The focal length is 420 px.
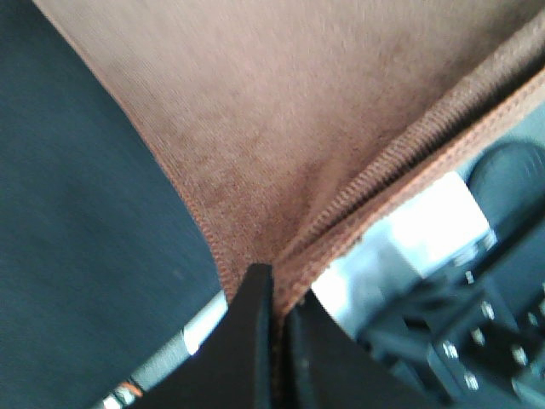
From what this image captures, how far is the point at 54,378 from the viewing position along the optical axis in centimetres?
29.5

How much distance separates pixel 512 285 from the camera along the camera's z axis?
44.3 centimetres

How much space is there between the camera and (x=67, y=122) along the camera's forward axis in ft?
0.950

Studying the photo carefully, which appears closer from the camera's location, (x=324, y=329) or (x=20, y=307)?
(x=324, y=329)

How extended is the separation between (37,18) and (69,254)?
0.525 ft

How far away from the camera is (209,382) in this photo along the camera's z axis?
6.5 centimetres

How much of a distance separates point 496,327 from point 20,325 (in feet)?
1.203

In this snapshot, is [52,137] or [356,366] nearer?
[356,366]

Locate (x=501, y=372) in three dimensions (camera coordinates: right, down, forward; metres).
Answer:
(0.175, 0.142, 0.323)

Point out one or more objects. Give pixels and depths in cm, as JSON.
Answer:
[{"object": "hem", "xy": [278, 285], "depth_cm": 10.3}]

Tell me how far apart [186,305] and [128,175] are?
10.7 centimetres

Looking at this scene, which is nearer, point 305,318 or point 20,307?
point 305,318

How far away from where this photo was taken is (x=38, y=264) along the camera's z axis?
0.289m

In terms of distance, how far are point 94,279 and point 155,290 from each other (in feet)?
0.142

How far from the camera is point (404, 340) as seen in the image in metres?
0.396

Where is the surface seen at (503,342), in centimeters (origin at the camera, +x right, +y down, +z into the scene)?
(18.7, 12.6, 34.1)

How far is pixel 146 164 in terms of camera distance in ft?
1.004

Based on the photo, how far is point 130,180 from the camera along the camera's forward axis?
0.995ft
